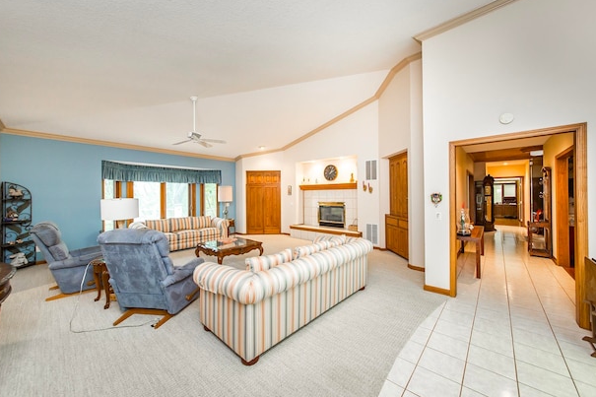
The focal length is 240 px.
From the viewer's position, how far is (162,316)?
2.77 metres

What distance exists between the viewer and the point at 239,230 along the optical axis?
8661 millimetres

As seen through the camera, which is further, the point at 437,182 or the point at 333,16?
the point at 437,182

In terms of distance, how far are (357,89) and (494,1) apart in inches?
99.7

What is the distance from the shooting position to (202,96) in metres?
4.14

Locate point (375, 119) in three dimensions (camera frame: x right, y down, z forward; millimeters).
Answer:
(1905, -1923, 5808)

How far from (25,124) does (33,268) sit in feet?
9.30

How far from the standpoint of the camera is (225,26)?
2.51 m

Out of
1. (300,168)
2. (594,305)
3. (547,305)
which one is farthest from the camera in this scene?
(300,168)

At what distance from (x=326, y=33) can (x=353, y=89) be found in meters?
2.30

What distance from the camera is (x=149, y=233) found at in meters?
2.52

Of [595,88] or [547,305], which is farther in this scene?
[547,305]

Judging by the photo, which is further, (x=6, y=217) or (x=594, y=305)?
(x=6, y=217)

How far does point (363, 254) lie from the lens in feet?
10.9

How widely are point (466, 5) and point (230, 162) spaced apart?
7626 mm

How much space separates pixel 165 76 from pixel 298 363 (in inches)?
150

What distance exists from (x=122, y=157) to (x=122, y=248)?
200 inches

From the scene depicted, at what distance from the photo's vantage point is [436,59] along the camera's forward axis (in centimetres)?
322

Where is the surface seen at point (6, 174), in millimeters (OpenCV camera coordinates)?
(-5904, -478, 4908)

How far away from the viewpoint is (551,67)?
2.54 metres

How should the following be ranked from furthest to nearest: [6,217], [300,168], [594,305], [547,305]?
[300,168] > [6,217] > [547,305] > [594,305]

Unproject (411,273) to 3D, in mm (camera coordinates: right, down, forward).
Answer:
(1962, 1295, 4116)

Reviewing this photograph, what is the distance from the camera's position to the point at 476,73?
9.71ft
